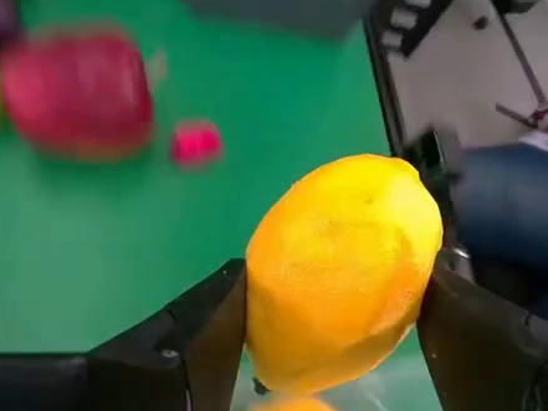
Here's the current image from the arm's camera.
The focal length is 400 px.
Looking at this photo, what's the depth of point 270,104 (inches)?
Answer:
approx. 14.0 in
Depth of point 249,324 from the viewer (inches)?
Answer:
approx. 4.0 in
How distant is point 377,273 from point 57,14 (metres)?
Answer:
approx. 0.344 m
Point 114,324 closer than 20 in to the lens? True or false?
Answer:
true
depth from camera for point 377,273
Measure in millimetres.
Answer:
approx. 91 mm
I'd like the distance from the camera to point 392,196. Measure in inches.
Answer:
approx. 3.7 in
